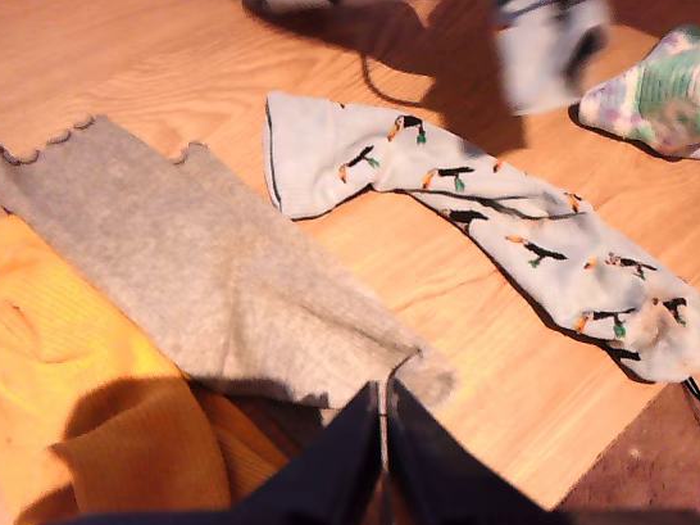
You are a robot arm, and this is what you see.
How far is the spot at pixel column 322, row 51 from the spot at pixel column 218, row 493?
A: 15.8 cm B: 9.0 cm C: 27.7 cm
C
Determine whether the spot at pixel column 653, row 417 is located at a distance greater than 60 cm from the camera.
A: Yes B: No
A
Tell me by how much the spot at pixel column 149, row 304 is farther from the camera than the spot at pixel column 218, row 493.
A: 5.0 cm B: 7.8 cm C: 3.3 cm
C
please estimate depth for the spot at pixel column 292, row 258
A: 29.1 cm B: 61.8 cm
A
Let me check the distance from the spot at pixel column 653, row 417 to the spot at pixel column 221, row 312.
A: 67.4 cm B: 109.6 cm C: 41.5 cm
B
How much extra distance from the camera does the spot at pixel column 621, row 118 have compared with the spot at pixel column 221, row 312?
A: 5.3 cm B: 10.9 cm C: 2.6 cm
B
